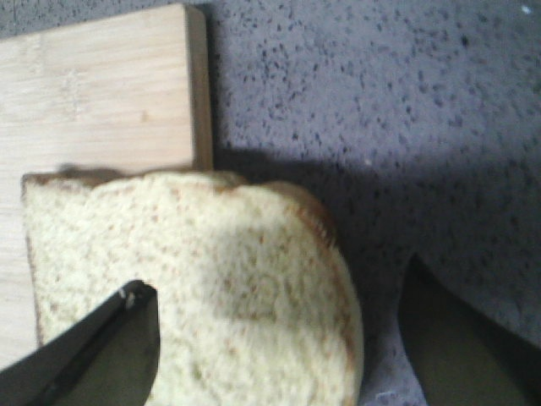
Is the arm lined up on the cutting board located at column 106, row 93, give or take 0.04 m? (yes/no) Answer: No.
Camera distance of the cutting board, in metres? Answer: Approx. 0.184 m.
